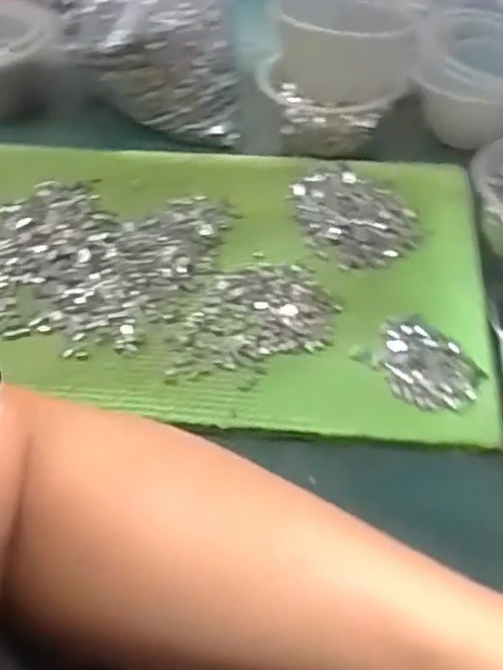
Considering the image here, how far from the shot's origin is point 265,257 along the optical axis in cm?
49.5

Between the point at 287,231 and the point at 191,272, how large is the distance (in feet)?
0.25

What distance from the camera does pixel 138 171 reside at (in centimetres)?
57.8

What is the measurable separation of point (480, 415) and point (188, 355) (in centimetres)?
16.9

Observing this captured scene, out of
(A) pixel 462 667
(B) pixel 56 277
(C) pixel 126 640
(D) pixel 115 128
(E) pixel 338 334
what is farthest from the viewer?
(D) pixel 115 128

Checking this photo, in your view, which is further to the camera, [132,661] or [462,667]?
[132,661]

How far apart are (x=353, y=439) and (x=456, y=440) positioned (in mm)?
54

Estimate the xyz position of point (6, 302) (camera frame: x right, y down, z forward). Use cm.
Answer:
(-15.6, -2.1, 47.5)

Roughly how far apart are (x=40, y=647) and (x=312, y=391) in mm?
201

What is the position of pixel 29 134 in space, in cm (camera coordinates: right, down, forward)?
(-20.0, -18.2, 65.7)

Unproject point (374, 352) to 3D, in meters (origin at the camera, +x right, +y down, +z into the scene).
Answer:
(0.073, 0.010, 0.434)

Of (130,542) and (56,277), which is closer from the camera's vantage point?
(130,542)

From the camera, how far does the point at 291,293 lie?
0.46 meters

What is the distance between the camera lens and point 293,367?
42.8cm

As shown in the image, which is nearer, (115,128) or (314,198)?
(314,198)

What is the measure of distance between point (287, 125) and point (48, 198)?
0.643 ft

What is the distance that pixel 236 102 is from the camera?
614 millimetres

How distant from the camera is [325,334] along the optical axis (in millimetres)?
441

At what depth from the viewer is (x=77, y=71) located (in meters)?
0.60

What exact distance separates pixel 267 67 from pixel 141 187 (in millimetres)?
148

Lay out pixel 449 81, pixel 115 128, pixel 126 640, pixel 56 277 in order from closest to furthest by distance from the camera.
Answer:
pixel 126 640, pixel 56 277, pixel 449 81, pixel 115 128

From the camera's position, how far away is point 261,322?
0.45m

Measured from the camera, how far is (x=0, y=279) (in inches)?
19.28
